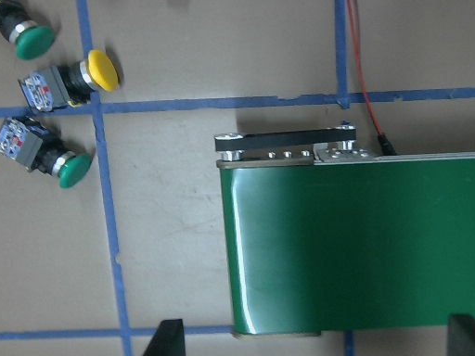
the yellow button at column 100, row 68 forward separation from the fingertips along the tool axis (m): 0.24
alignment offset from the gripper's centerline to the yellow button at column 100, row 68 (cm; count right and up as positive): -18, 12
